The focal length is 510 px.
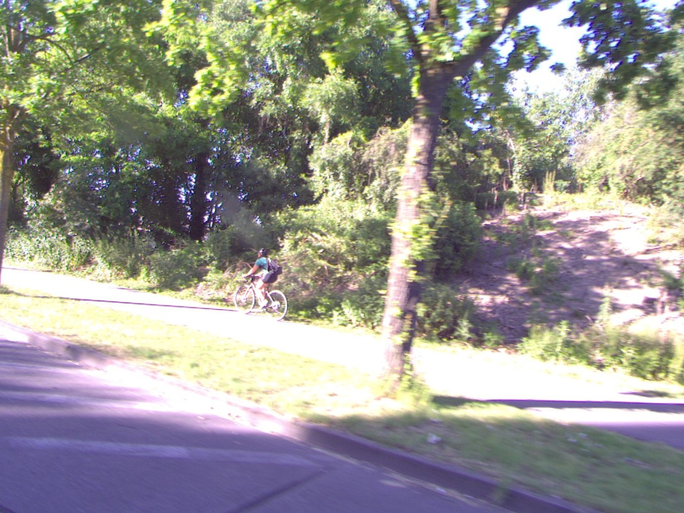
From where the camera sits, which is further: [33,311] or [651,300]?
[651,300]

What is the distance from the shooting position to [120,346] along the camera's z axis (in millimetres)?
7397

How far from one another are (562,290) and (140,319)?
35.1 ft

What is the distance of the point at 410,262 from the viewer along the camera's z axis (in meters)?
5.87

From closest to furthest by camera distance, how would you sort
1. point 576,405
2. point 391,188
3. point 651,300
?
point 576,405, point 651,300, point 391,188

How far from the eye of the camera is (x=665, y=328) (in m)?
11.8

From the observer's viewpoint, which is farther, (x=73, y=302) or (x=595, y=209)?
(x=595, y=209)

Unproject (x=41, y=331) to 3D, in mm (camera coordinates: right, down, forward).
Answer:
(-4534, 1089, 7737)

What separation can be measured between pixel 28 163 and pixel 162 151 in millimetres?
10325

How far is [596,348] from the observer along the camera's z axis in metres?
11.3

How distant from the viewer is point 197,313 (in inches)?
472

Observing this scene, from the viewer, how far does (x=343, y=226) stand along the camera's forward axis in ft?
57.8

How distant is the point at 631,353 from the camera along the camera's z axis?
34.3ft

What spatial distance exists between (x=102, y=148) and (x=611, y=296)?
19460 millimetres

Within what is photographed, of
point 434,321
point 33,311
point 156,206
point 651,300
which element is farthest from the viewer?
point 156,206

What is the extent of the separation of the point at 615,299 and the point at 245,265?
10956 mm

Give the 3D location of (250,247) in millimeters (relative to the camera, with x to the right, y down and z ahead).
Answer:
(-3220, -287, 18032)

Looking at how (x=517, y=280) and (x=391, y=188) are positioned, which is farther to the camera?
(x=391, y=188)

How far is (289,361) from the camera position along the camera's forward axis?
7868 mm

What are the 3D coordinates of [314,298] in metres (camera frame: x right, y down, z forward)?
(-0.73, 1.10, 13.62)

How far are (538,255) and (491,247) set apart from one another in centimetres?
154

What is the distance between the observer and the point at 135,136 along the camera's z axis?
67.3 feet

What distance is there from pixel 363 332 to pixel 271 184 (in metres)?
10.4
